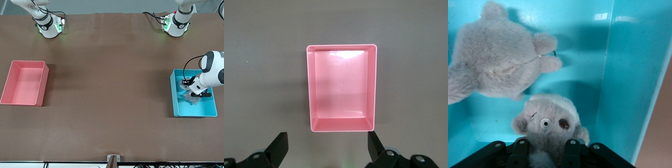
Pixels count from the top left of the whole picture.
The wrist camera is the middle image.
Aiming the tool tip at the pink bin near [309, 88] without moving forward requires 3.3 inches left and 0.3 inches up.
Along the tool axis, the pink bin near [309, 88] sits beyond the tool tip by 13.2 inches.
